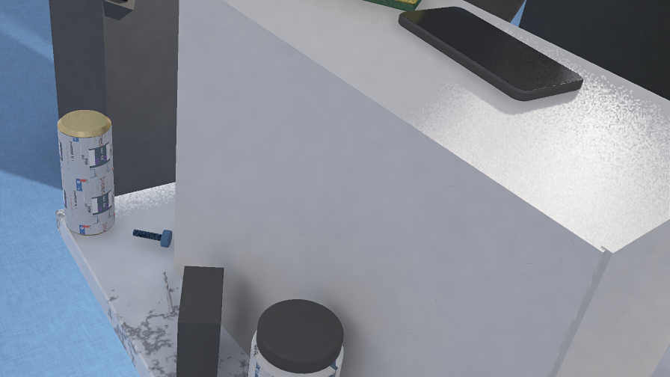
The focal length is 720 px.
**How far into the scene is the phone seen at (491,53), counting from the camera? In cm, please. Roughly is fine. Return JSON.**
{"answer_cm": 52}

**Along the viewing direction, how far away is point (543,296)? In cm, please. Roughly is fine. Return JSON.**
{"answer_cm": 39}

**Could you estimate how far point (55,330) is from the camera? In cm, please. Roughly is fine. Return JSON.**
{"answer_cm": 162}

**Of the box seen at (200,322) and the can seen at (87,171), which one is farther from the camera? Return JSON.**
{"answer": "can"}

